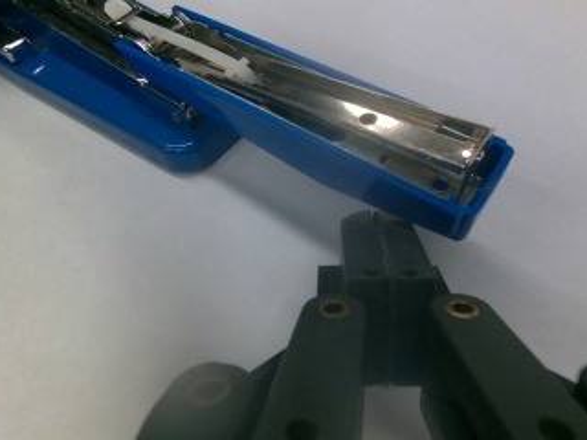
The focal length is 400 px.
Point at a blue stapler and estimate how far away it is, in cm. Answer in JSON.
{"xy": [177, 83], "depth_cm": 11.4}
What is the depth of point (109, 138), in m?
0.140
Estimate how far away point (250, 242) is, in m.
0.118
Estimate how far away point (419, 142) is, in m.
0.086
